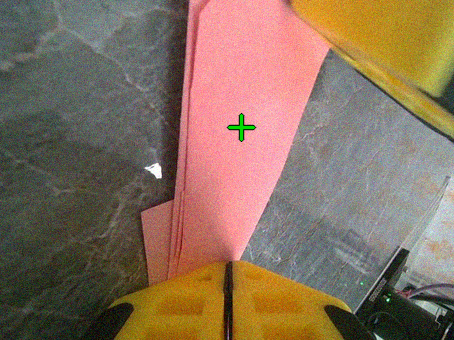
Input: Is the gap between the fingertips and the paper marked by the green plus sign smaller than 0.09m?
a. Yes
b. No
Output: a
